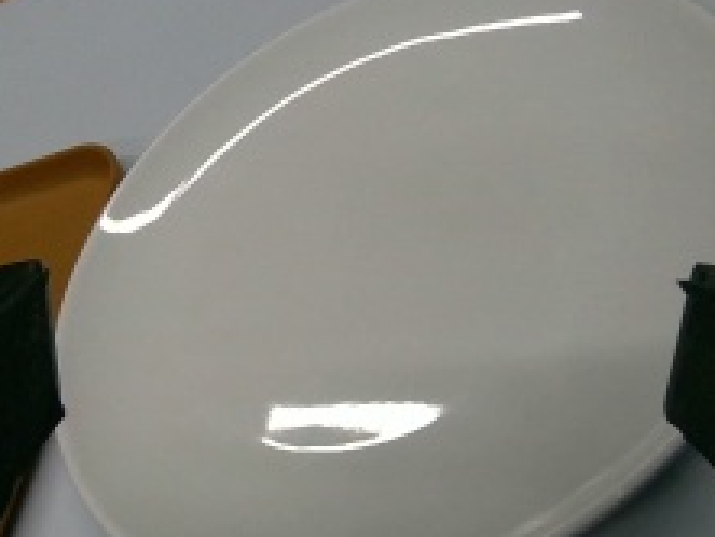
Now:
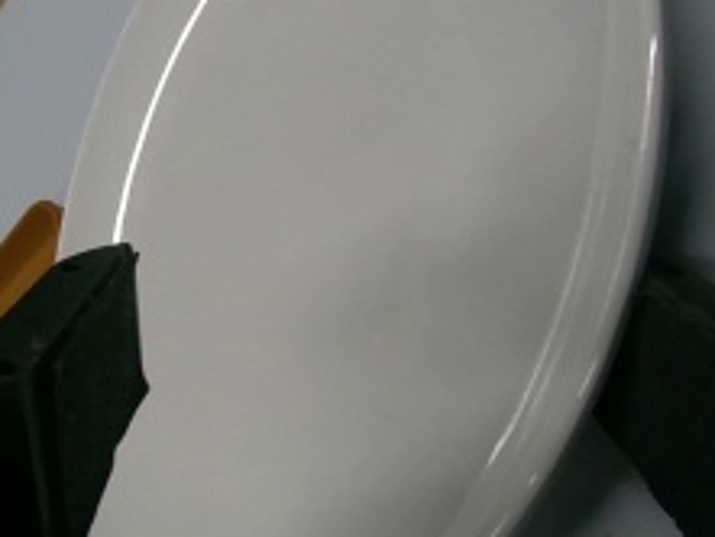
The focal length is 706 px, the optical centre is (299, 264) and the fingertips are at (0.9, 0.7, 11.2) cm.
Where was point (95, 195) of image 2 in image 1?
[157, 171]
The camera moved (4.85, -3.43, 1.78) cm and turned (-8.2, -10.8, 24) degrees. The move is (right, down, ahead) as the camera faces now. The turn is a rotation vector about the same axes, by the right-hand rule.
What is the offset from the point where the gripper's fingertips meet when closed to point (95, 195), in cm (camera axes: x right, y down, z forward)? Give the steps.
Same point in image 1: (157, 171)
Lens distortion: small
Corrected for the turn = (157, 171) rotated by (8.2, 10.8, -24) degrees = (240, 111)
Disparity in x = 240 - 95 = 145 px
Pixels from centre = 240 - 299 = -59 px
Depth = (focal length * move right - pixels from centre * move ahead) / disparity = (706 * 4.85 - (-59) * 1.78) / 145 = (3424.1 - (-105.02)) / 145 = 3529.12 / 145 = 24.3 cm
Right of the camera = (x - centre x) * depth / focal length = (95 - 299) * 24.3 / 706 = -7.0 cm
Down from the camera = (y - centre y) * depth / focal length = (195 - 264) * 24.3 / 706 = -2.4 cm
Offset = (right, down, depth) - fingertips = (-7.0, -2.4, 24.3) - (0.9, 0.7, 11.2) = (-7.9, -3.1, 13.1) cm
Between the fingers? no
